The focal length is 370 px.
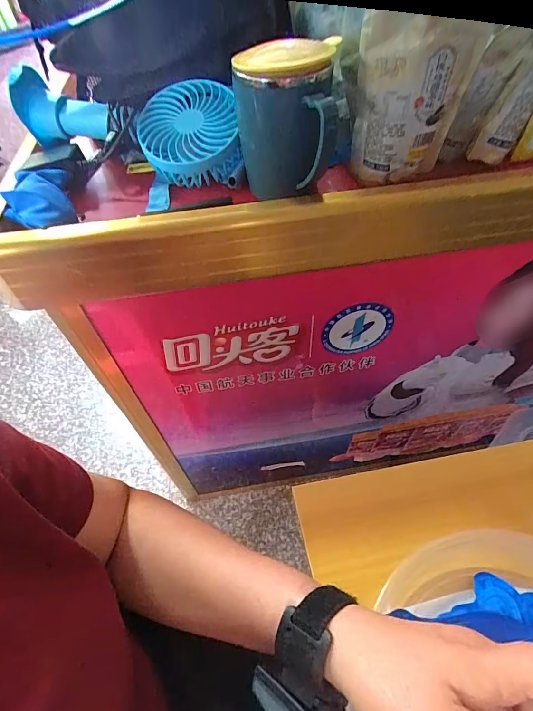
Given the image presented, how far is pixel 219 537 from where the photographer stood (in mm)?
305

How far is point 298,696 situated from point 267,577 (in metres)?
0.066

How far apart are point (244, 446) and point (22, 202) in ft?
1.600

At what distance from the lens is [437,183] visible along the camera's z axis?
315mm

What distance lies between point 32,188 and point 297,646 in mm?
394

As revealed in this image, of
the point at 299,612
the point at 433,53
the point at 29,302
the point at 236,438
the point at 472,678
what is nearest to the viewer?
the point at 472,678

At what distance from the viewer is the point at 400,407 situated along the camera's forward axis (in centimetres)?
63.2

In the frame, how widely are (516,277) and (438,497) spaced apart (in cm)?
26.9

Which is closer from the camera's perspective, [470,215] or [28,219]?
[28,219]

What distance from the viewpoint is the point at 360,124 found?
0.330m

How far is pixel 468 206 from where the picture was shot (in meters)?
0.330

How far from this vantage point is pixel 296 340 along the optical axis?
458 millimetres

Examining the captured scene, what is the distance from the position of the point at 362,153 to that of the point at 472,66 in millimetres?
100

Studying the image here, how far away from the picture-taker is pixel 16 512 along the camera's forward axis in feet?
0.646

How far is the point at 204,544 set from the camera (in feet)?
0.981

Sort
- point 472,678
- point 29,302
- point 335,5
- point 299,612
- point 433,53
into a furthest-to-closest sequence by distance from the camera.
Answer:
point 335,5, point 29,302, point 433,53, point 299,612, point 472,678

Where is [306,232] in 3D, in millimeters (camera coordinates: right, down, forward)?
(34, -106, 320)

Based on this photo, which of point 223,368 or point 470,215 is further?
point 223,368

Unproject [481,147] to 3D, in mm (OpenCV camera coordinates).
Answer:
(205, -198, 355)

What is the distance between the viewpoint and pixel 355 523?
1.182 feet

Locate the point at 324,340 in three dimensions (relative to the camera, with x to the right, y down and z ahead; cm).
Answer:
(7.2, -1.9, 46.4)

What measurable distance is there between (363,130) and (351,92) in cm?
4.9

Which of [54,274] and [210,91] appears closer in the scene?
[54,274]
